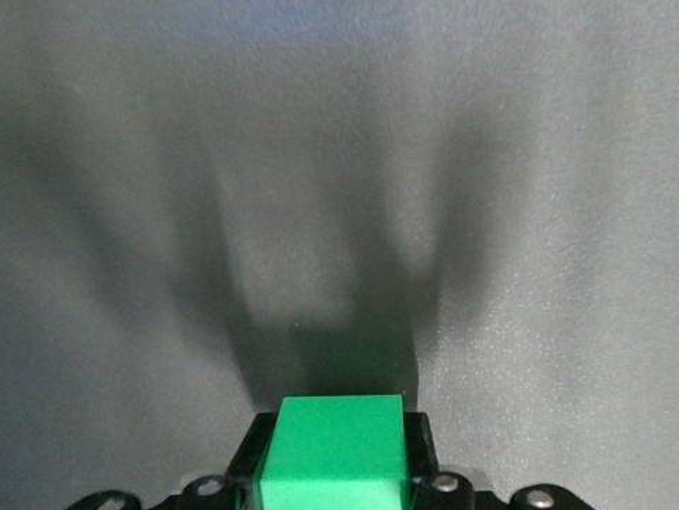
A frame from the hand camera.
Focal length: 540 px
Estimate depth: pixel (416, 336). I need it in millimetres. Roughly is fine. Return JSON. -> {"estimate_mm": 150}
the camera and pixel (95, 310) less than 80 millimeters apart? Return JSON. -> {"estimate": false}
Using depth, how far is pixel (581, 194) from pixel (459, 65), in millimetres? Roughly is fine. Return JSON. -> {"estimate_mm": 43}
Could you figure out which of pixel (245, 364) and pixel (581, 194) is farther away? Return JSON. -> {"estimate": "pixel (245, 364)"}
How far does pixel (395, 489) sit from pixel (95, 310), in millimetres? Roughly is fine. Return JSON. -> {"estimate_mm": 96}
